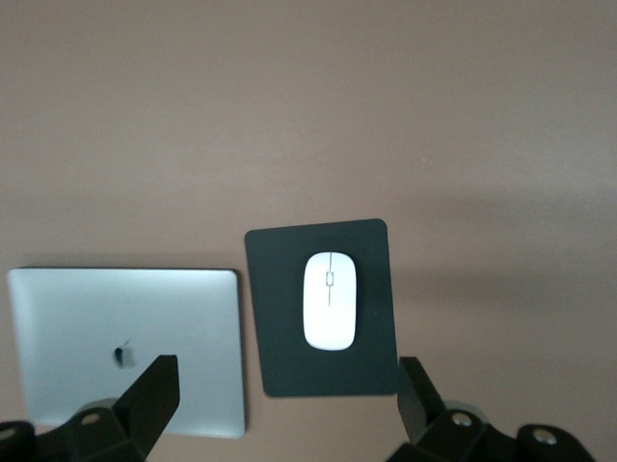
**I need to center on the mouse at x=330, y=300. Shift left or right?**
right

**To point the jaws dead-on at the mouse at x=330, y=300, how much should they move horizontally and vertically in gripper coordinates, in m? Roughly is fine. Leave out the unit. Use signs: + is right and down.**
[0.03, 0.03]

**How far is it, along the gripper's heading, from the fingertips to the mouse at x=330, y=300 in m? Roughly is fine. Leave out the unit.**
0.25

